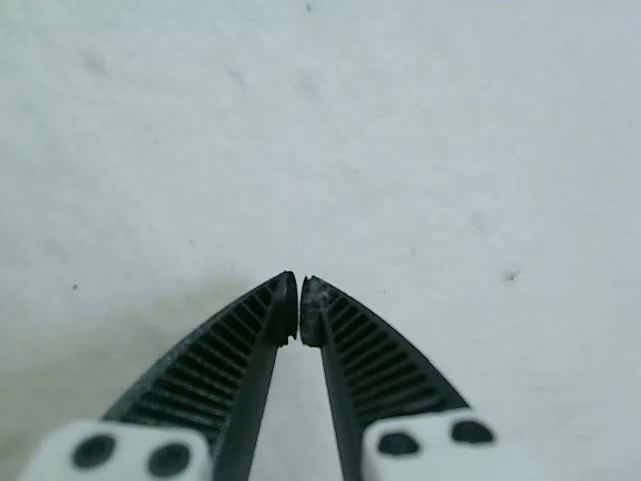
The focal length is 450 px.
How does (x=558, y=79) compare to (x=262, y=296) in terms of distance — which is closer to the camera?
(x=262, y=296)

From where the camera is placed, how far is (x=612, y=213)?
18.8 centimetres

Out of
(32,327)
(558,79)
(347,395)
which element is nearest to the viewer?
(347,395)

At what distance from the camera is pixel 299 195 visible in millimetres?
156

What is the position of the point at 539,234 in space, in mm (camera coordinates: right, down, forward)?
(85, -2, 178)

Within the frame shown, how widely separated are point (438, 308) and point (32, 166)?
0.14 metres

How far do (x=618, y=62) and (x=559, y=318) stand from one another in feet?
0.37

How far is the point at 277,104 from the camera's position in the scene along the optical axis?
0.16m

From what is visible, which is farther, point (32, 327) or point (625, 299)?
point (625, 299)

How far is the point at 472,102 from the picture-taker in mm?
174

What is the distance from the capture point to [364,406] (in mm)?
89

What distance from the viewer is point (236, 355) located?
101 mm

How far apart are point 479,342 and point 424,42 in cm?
11.4

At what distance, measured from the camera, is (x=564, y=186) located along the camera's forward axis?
18.2 cm

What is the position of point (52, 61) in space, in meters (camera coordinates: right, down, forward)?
(-0.084, -0.056, 0.141)

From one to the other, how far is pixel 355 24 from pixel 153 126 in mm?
81

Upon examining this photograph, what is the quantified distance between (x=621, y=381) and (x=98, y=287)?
197 millimetres

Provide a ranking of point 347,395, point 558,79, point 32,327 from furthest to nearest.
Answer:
point 558,79
point 32,327
point 347,395

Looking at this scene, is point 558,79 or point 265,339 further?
point 558,79

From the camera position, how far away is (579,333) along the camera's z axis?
18.0 centimetres

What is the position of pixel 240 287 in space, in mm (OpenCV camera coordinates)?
(-27, 16, 150)

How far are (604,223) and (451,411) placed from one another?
0.14 metres

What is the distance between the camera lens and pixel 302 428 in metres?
0.15
